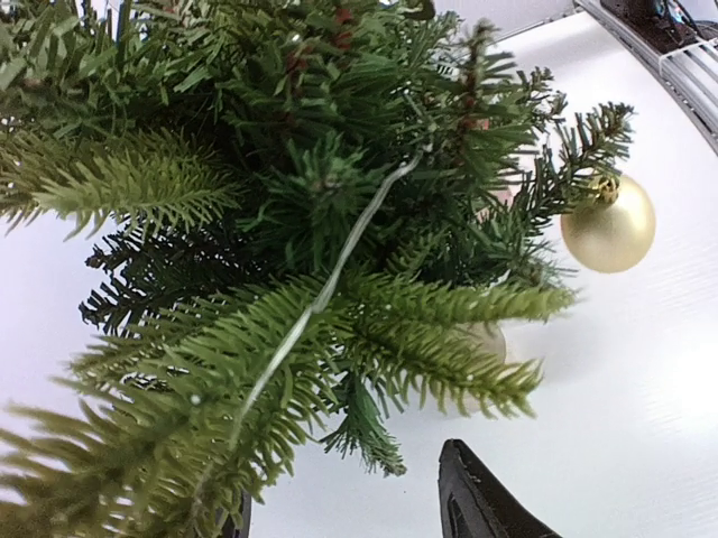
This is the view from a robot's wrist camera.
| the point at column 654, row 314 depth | 0.249 m. |
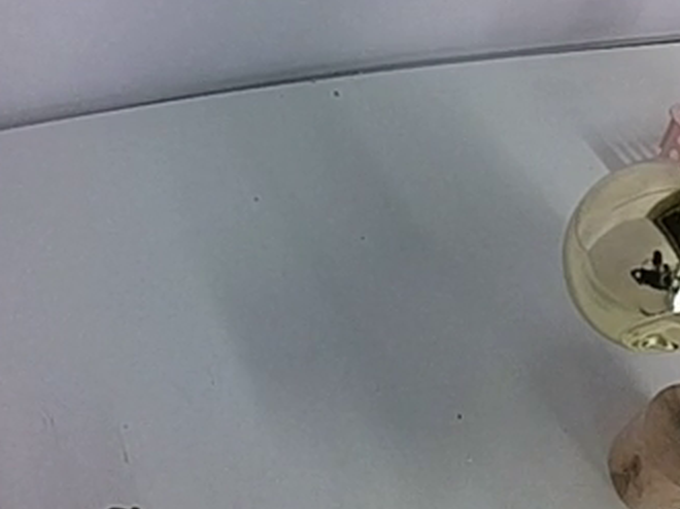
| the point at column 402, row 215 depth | 0.502 m. |
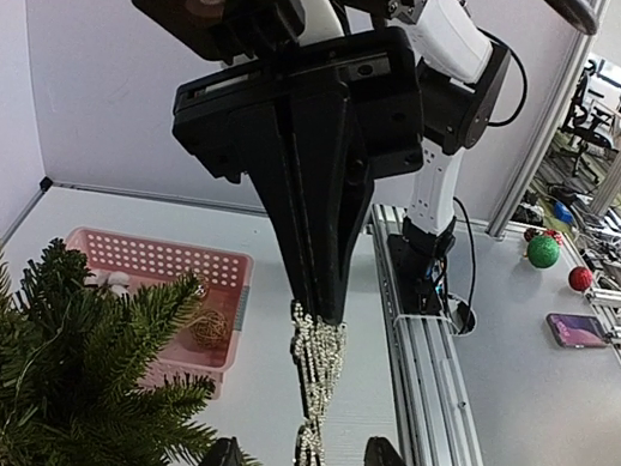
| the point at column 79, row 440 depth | 0.173 m. |
